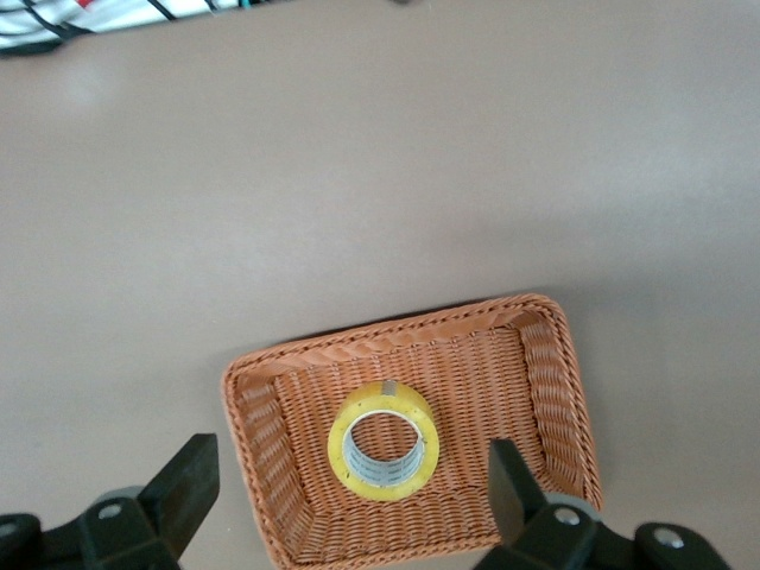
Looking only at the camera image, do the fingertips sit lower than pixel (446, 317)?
yes
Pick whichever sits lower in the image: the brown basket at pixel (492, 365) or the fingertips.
the fingertips
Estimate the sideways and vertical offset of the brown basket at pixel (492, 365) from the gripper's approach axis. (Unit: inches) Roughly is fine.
5 in right and 2 in down
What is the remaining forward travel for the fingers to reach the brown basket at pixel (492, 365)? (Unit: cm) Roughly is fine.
33 cm
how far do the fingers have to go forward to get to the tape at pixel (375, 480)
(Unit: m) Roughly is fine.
0.30 m
